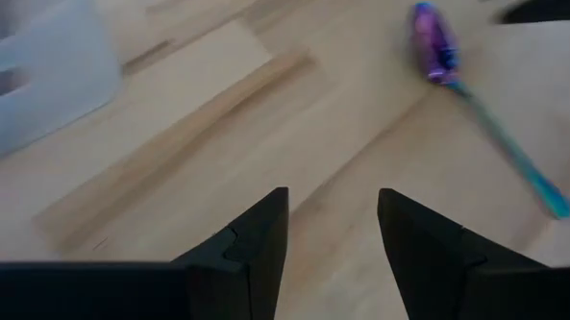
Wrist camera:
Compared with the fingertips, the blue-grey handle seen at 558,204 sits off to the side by 19cm to the right.
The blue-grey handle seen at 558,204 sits 25cm from the camera.
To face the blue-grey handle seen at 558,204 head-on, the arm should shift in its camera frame down.
